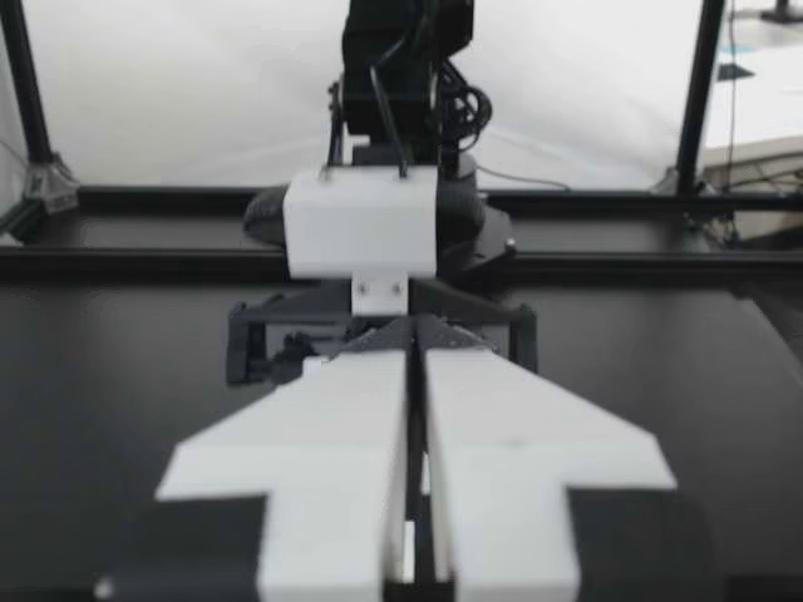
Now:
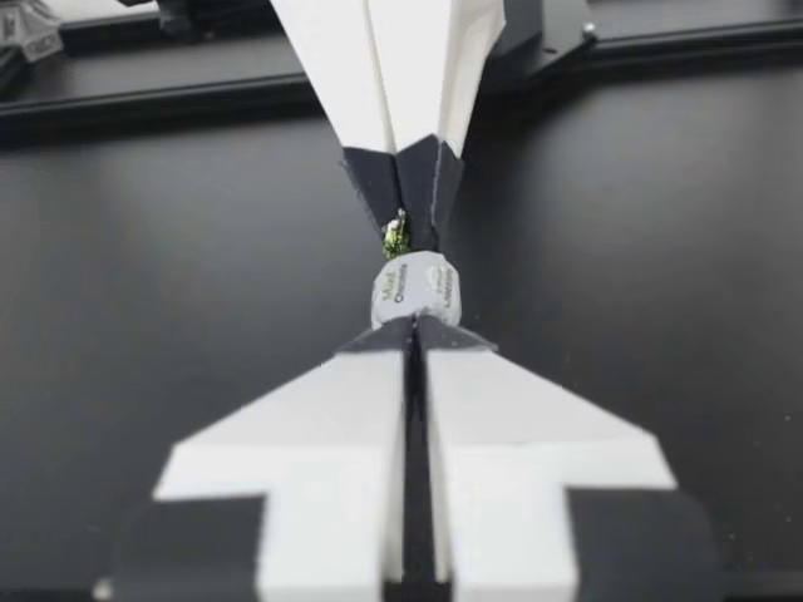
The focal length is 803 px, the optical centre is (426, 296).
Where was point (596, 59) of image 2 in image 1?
[515, 266]
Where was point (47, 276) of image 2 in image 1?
[58, 388]
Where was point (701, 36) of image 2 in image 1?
[595, 258]
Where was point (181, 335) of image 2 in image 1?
[172, 442]
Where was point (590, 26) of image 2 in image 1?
[511, 241]
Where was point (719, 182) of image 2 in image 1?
[598, 366]
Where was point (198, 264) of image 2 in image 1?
[188, 389]
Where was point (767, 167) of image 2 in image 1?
[634, 359]
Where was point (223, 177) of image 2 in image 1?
[212, 325]
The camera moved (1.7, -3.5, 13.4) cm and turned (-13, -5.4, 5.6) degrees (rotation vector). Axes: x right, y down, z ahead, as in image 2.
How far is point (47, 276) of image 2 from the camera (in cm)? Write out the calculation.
Same point in image 1: (58, 388)
Lens distortion: small
Corrected for the turn = (58, 388) rotated by (13, 5.4, -5.6) degrees = (149, 236)
Parallax in x = 149 - 47 = 102 px
Pixels from centre = 149 - 426 = -277 px
Depth = (focal length * move right - pixels from centre * move ahead) / parallax = (803 * 1.7 - (-277) * 13.4) / 102 = (1365.1 - (-3711.8)) / 102 = 5076.9 / 102 = 49.8 cm
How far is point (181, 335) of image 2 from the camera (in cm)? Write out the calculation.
Same point in image 1: (172, 442)
Lens distortion: small
Corrected for the turn = (172, 442) rotated by (13, 5.4, -5.6) degrees = (263, 276)
Parallax in x = 263 - 181 = 82 px
Pixels from centre = 263 - 426 = -163 px
Depth = (focal length * move right - pixels from centre * move ahead) / parallax = (803 * 1.7 - (-163) * 13.4) / 82 = (1365.1 - (-2184.2)) / 82 = 3549.3 / 82 = 43.3 cm
